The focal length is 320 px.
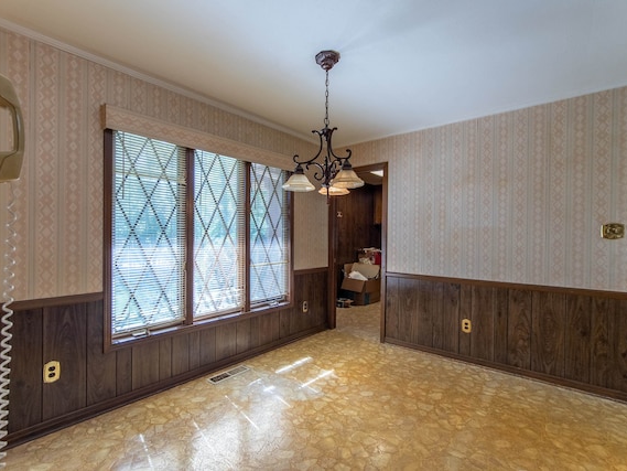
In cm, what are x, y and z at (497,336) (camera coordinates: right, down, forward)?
(184, 102, 325)

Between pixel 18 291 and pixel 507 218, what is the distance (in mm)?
4002

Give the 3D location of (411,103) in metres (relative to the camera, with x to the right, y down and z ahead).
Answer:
(0.94, -1.26, 3.08)

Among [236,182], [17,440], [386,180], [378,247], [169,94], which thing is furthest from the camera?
[378,247]

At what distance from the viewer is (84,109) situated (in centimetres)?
225

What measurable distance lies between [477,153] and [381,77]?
1.47 meters

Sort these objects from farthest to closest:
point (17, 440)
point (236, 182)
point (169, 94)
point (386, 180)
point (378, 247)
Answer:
point (378, 247), point (386, 180), point (236, 182), point (169, 94), point (17, 440)

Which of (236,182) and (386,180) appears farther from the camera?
(386,180)

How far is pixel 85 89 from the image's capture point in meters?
2.26

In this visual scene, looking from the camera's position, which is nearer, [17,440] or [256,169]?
[17,440]

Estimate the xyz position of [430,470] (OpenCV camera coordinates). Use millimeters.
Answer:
(662, 1332, 1833)

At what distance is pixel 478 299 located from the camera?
3366mm

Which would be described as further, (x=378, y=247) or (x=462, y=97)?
(x=378, y=247)

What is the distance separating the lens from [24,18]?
189 cm

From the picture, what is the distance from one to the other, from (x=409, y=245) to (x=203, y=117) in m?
2.64

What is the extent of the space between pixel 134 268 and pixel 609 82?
13.5 ft

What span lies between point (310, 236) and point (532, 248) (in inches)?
94.7

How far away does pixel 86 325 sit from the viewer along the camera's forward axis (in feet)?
7.43

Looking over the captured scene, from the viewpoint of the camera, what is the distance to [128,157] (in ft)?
8.17

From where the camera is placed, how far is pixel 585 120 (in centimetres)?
282

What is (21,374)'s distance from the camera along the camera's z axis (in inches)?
78.6

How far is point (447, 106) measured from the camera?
3.17 m

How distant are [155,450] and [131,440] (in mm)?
223
